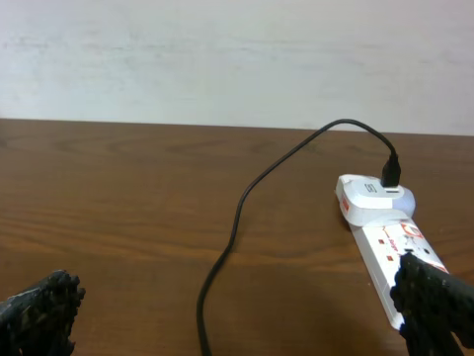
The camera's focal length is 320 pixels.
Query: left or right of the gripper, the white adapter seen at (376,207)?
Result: Right.
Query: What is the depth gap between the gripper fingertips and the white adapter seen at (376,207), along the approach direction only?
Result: 20.9 cm.
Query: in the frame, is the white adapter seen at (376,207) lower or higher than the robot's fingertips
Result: Higher.
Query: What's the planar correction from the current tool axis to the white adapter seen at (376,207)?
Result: Right: 15.1 cm, then down: 9.0 cm.
